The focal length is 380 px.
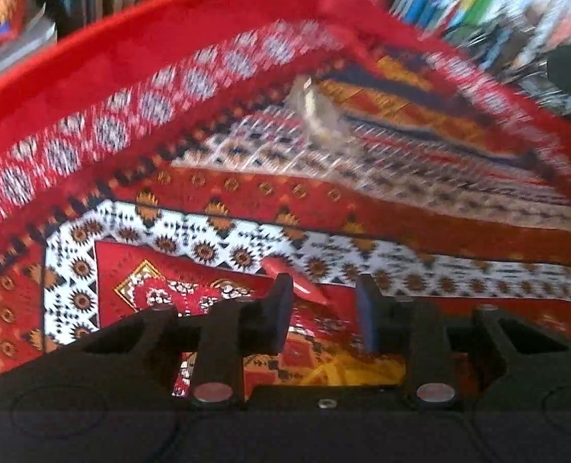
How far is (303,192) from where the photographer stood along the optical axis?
0.825 feet

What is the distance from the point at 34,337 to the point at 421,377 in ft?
0.697

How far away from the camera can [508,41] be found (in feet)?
1.073

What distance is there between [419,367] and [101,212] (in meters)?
0.215

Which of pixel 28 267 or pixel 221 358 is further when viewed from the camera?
pixel 28 267

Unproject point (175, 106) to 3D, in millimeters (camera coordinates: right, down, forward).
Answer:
(-83, -90, 262)

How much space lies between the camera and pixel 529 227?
27.4 centimetres

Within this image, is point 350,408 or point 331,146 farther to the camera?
point 331,146

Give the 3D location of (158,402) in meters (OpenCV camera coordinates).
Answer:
(-0.023, 0.030, 0.059)

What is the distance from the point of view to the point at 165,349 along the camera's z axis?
0.282 ft

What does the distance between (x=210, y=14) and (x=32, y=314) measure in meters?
0.273

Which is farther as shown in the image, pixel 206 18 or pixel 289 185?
pixel 206 18

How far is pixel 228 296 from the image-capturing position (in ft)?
0.701

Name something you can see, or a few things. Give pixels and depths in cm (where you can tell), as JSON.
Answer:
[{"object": "patterned cloth", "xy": [125, 155], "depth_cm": 24.1}, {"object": "crumpled clear wrapper", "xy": [319, 115]}, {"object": "small red scrap", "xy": [294, 278]}]

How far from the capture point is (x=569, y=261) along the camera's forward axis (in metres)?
0.264

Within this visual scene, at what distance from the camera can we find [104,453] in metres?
0.046

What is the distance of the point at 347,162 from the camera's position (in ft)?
0.887

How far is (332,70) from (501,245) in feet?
0.678
